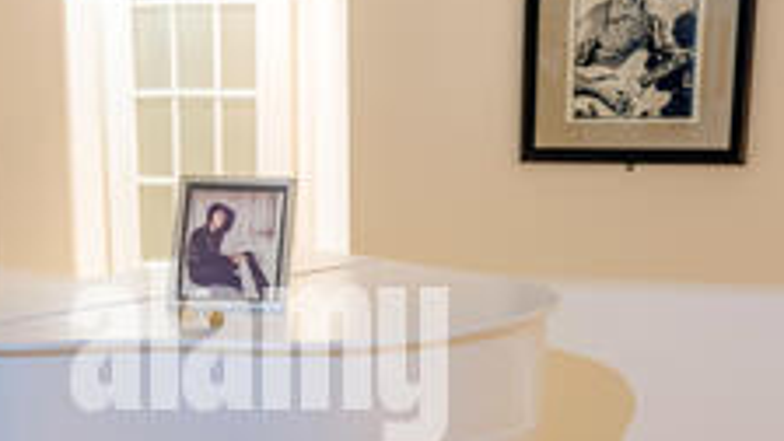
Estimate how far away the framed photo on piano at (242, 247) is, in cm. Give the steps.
Edge pixels: (234, 177), (234, 301)
Physical span ≈ 25.8 cm
Span in the image = 301 − 177 = 124 px
Focal length ≈ 1290 px
Distance = focal length × physical span / span in the image = 1290 × 25.8 / 124 = 268.4 cm
